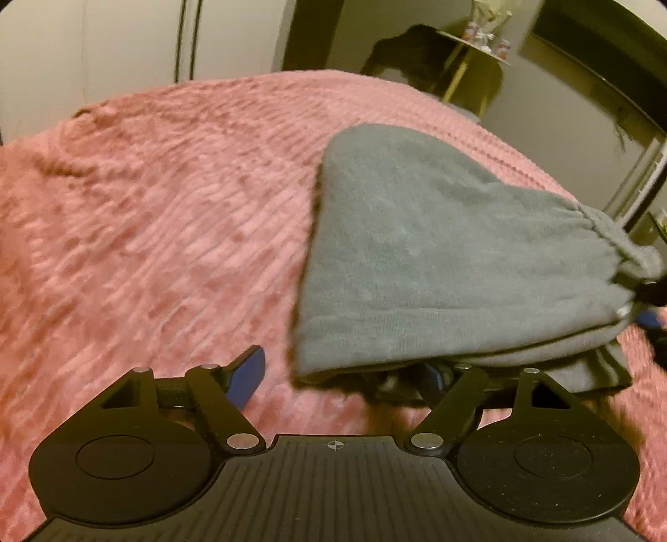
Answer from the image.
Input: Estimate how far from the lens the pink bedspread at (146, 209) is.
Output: roughly 20.4cm
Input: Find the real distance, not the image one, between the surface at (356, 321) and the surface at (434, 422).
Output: roughly 8.7cm
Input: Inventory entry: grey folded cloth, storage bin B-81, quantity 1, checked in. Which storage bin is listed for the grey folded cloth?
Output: Bin B-81
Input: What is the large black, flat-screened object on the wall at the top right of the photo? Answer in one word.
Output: Television
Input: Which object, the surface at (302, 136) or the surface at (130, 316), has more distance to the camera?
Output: the surface at (302, 136)
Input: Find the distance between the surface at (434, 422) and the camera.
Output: roughly 6.9cm
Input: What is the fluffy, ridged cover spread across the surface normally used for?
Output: Keeping warm in bed
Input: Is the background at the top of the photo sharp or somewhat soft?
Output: Somewhat soft
